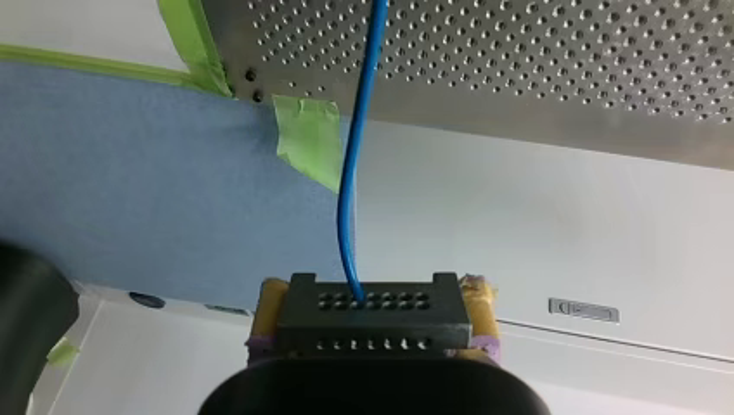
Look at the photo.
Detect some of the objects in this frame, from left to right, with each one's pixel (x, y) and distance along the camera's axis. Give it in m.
- green tape: [32, 56], 0.580 m
- black plastic part: [38, 305], 0.938 m
- green tape: [63, 353], 1.119 m
- black plastic part: [149, 301], 1.127 m
- blue sheet: [167, 191], 0.740 m
- green tape: [186, 23], 0.485 m
- green tape: [309, 128], 0.577 m
- perforated metal panel: [651, 78], 0.435 m

